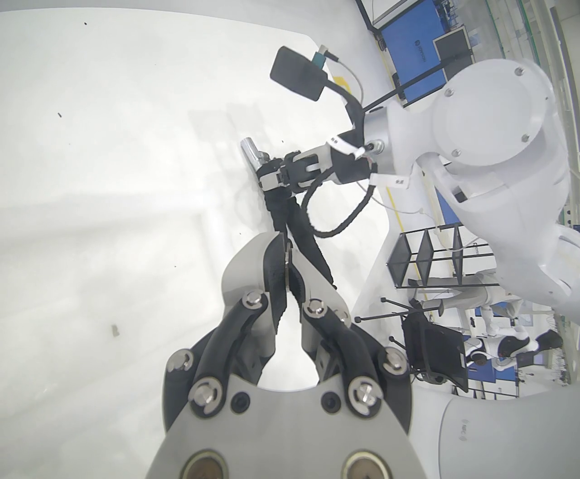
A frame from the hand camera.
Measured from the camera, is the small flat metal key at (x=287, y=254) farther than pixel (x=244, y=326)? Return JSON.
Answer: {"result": true}
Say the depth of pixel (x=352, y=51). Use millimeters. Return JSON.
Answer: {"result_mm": 2825}
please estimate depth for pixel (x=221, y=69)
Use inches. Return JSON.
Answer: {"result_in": 12.6}
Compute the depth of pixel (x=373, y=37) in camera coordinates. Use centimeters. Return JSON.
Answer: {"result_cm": 350.8}
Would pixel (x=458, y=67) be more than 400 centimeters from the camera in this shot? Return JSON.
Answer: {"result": false}
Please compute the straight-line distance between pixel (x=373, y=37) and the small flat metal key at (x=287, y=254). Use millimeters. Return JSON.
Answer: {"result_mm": 5227}
